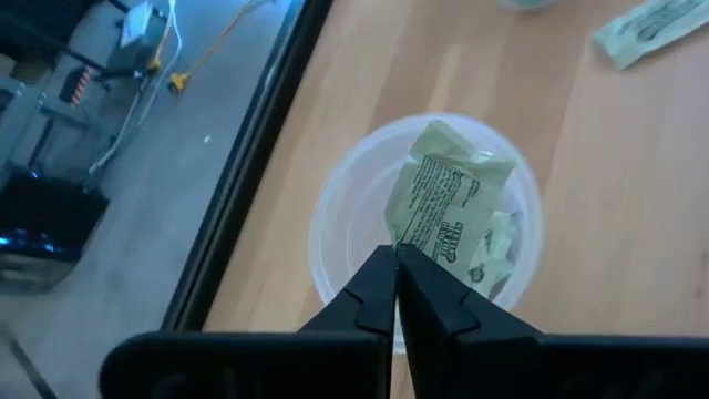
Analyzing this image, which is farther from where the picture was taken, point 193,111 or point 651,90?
point 193,111

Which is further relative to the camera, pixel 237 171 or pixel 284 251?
pixel 237 171

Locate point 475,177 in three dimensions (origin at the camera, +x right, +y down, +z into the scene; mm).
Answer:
(39, -8, 118)

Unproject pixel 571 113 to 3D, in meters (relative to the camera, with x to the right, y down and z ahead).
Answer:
(0.131, -0.055, 0.218)

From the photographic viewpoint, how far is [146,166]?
2.27 metres

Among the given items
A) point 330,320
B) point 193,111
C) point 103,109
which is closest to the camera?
point 330,320

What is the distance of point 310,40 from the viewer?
0.36 metres

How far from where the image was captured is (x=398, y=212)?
11.5cm

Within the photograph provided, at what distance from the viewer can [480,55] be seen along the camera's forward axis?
0.26 metres

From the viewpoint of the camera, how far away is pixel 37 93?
2446 millimetres

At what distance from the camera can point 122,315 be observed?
191.6cm

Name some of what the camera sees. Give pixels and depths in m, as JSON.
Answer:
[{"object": "green-and-white sachet", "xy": [450, 200], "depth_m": 0.117}]

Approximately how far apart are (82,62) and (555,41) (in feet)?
11.86

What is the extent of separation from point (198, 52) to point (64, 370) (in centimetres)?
208.3

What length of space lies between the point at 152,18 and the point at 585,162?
3225 mm

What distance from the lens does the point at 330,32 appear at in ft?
1.19

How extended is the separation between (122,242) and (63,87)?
63.21 inches

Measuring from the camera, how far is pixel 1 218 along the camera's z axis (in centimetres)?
207.5
